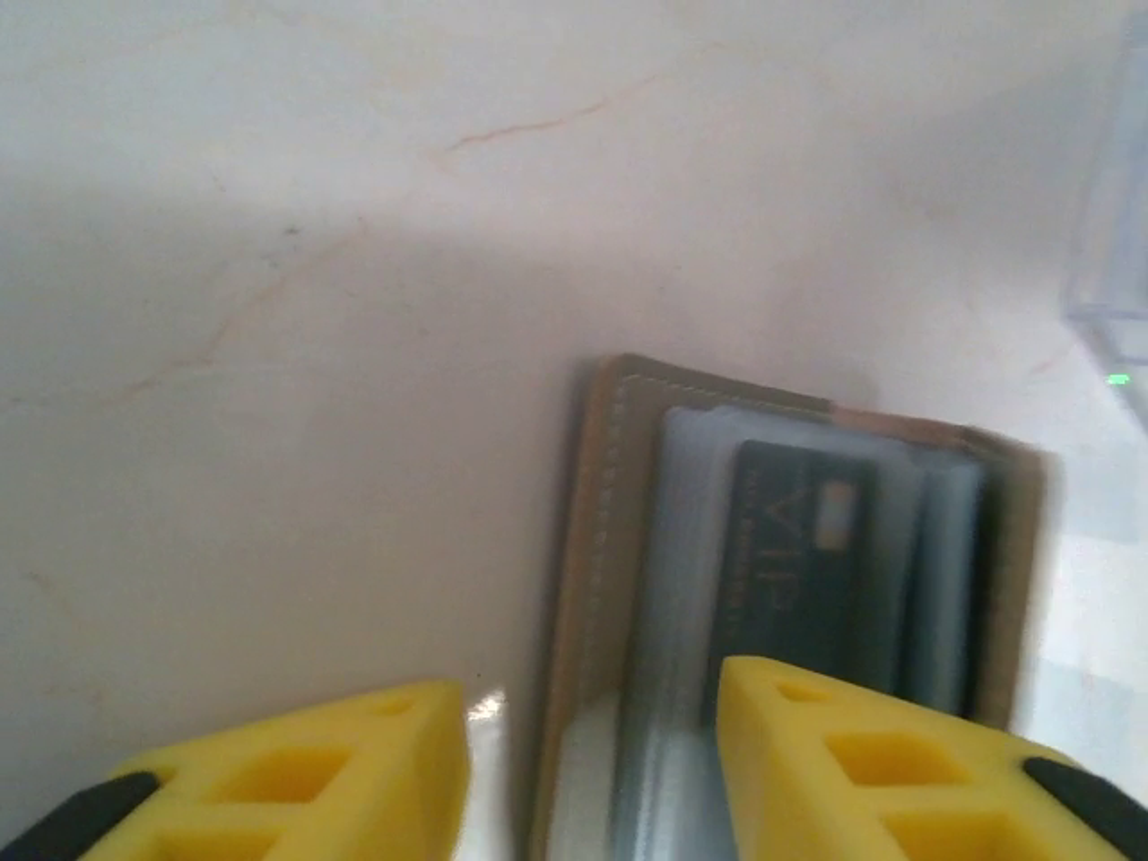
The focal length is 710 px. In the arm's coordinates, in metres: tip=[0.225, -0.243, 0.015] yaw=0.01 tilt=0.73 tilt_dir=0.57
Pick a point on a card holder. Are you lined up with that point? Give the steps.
Card holder: at (617, 591)
Where the gripper would land if lowered vertically: (586, 691)
Gap right in the picture ≈ 0.005 m
Gap up in the picture ≈ 0.013 m
Picture right, in the arm's axes = (cos(yaw), sin(yaw)) = (cos(0.01), sin(0.01)) = (1.000, 0.010)
Picture up, in the arm's axes = (-sin(yaw), cos(yaw)) = (-0.010, 1.000)
Move = gap right × picture right + gap up × picture up = 0.005 × (1.000, 0.010) + 0.013 × (-0.010, 1.000) = (0.005, 0.013) m
Goal = tip + move = (0.225, -0.243) + (0.005, 0.013) = (0.230, -0.230) m
Distance to move = √(0.005² + 0.013²) = 0.014 m
Lined up (within 0.02 m)? 0.014 < 0.02, so yes
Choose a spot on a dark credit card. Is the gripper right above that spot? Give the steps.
Dark credit card: at (797, 576)
Where the gripper would land if lowered vertically: (586, 691)
Gap right in the picture ≈ 0.031 m
Gap up in the picture ≈ 0.012 m
Picture right, in the arm's axes = (cos(yaw), sin(yaw)) = (cos(0.01), sin(0.01)) = (1.000, 0.010)
Picture up, in the arm's axes = (-sin(yaw), cos(yaw)) = (-0.010, 1.000)
Move = gap right × picture right + gap up × picture up = 0.031 × (1.000, 0.010) + 0.012 × (-0.010, 1.000) = (0.031, 0.012) m
Goal = tip + move = (0.225, -0.243) + (0.031, 0.012) = (0.256, -0.231) m
Distance to move = √(0.031² + 0.012²) = 0.033 m
Lined up (within 0.02 m)? 0.033 ≥ 0.02, so no
